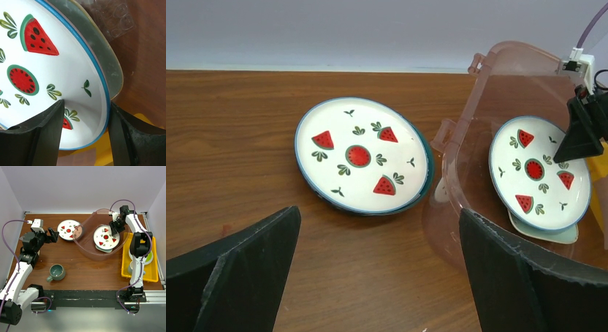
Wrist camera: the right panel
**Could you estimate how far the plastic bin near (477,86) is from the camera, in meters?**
0.398 meters.

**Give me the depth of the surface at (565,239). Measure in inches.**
18.0 inches.

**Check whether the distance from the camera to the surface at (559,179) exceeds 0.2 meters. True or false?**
True.

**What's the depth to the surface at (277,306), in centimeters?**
12.0 centimeters.

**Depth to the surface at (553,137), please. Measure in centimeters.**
53.9 centimeters.

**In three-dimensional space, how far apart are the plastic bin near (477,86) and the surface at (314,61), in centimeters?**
33.6 centimeters.

